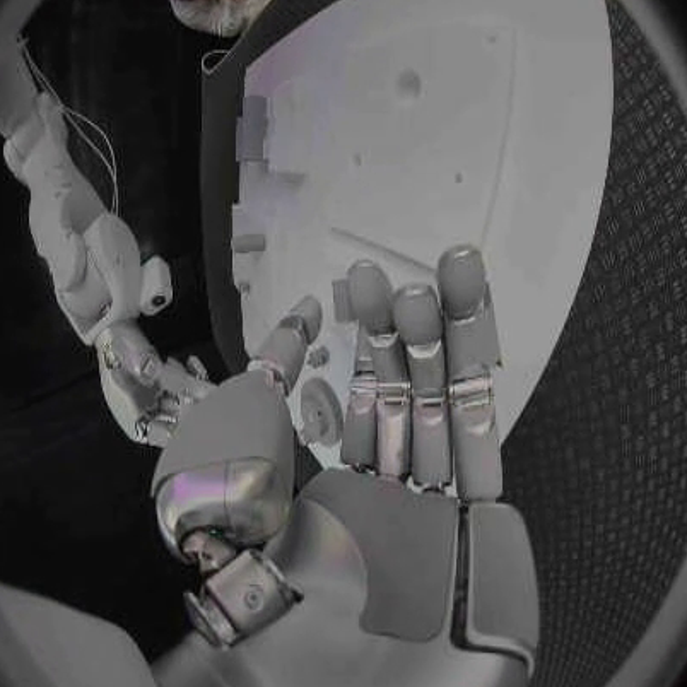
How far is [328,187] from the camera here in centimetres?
16.2

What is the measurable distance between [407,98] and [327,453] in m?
0.273

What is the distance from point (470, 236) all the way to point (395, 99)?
0.256 feet

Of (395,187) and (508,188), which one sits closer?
(508,188)

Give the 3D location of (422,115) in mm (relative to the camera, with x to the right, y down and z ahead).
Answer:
(43, -96, 97)

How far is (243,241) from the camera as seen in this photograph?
21.5 cm

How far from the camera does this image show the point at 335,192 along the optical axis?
0.158m

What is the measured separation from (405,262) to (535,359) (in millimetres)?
85

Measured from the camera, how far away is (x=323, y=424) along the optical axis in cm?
22.5

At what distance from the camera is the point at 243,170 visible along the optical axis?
27.3 centimetres

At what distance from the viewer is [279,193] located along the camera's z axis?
21.6cm

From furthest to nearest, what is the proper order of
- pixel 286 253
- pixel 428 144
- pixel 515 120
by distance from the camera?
1. pixel 286 253
2. pixel 428 144
3. pixel 515 120

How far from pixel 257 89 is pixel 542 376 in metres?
0.346

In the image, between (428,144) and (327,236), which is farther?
(327,236)

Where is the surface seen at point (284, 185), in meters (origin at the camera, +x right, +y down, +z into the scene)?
(-0.057, -0.125, 0.206)

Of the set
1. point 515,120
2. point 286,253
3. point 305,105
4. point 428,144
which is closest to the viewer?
point 515,120

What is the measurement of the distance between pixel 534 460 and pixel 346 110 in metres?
0.215

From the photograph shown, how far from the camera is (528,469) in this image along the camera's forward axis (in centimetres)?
10.5

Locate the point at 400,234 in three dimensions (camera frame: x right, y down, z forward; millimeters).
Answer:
(33, -50, 128)

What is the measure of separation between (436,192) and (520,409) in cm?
10.1

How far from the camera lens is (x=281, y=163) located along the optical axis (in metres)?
0.174

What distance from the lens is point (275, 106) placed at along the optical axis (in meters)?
0.166

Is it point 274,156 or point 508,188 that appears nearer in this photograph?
point 508,188
